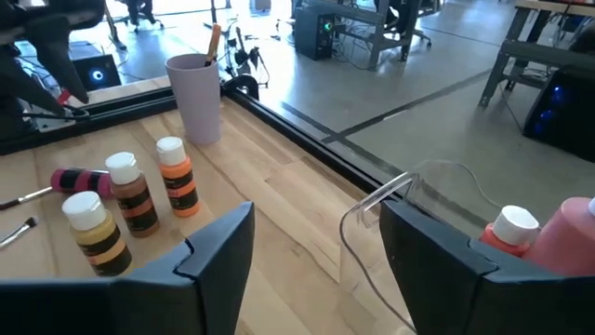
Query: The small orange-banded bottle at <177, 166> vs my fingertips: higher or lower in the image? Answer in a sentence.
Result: In the image, the small orange-banded bottle at <177, 166> appears higher than the fingertips.
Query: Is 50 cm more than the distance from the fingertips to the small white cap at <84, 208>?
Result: yes
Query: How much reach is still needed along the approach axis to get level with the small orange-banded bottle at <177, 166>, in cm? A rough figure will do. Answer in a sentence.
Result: Counting only the direction the gripper points, the small orange-banded bottle at <177, 166> is ahead of the jaw tips by 22 cm.
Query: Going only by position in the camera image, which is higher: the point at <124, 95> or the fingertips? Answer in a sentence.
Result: The point at <124, 95> is higher in the camera image.
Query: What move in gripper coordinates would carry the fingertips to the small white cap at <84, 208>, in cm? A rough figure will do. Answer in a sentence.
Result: In the end effector's frame, the offset from the fingertips to the small white cap at <84, 208> is 19 cm to the left, 7 cm down and 12 cm forward.
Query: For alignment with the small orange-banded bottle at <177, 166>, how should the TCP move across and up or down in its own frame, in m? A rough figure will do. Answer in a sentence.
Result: The alignment correction needed for the small orange-banded bottle at <177, 166> in gripper coordinates is 0.14 m to the left and 0.06 m down.
